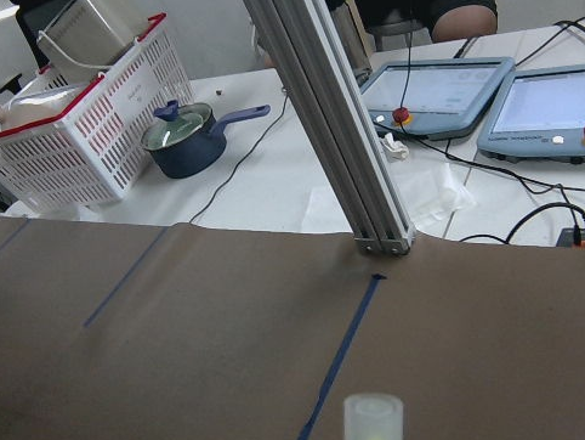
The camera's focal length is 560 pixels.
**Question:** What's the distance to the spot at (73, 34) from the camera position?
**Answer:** Roughly 1349 mm.

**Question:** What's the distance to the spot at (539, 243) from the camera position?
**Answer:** Roughly 689 mm.

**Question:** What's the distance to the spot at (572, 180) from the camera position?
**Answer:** Roughly 745 mm.

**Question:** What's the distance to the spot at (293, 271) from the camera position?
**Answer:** Roughly 693 mm.

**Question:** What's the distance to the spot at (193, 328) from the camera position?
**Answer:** Roughly 693 mm.

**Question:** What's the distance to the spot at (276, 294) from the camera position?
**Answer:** Roughly 677 mm.

